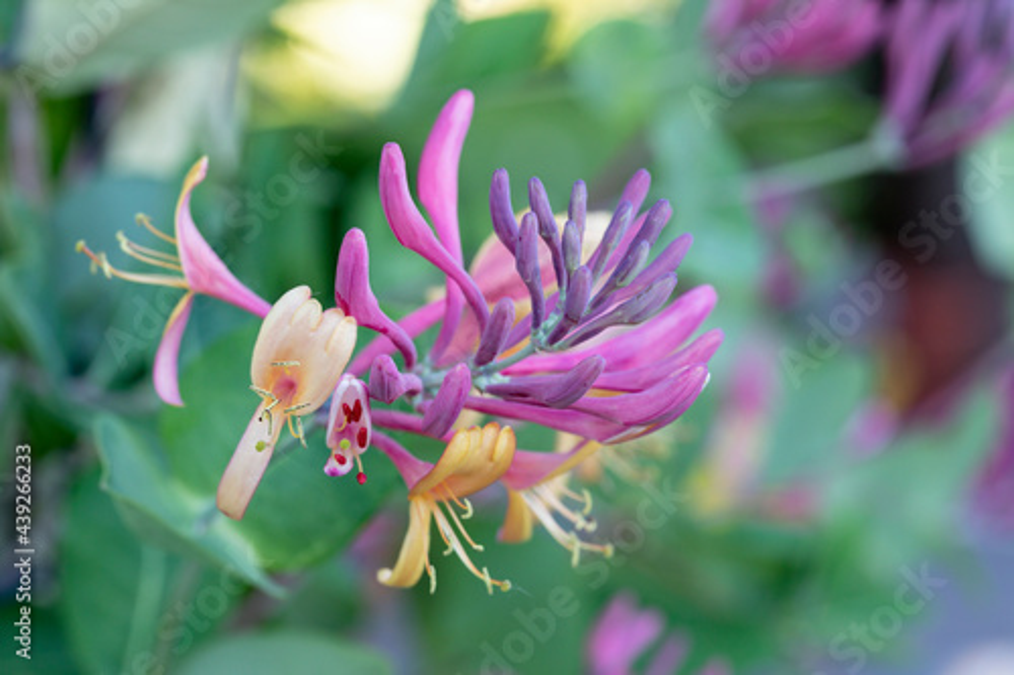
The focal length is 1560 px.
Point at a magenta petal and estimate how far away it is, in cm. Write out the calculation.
Location: (635, 339)
Edges: (505, 373), (716, 298)
Span in pixels = √((716 − 505)² + (373 − 298)²) = 224 px
Physical span ≈ 2.3 cm
Distance = focal length × physical span / span in pixels = 1560 × 2.3 / 224 = 16.0 cm
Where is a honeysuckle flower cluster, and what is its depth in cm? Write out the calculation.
Location: (483, 353)
Edges: (155, 371), (720, 335)
Span in pixels = √((720 − 155)² + (371 − 335)²) = 566 px
Physical span ≈ 5.6 cm
Distance = focal length × physical span / span in pixels = 1560 × 5.6 / 566 = 15.4 cm
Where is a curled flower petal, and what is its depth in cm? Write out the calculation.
Location: (420, 230)
Edges: (382, 155), (483, 325)
Span in pixels = √((483 − 382)² + (325 − 155)²) = 198 px
Physical span ≈ 1.9 cm
Distance = focal length × physical span / span in pixels = 1560 × 1.9 / 198 = 15.0 cm
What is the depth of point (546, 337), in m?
0.153
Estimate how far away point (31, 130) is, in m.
0.231
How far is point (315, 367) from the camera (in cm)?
14.2
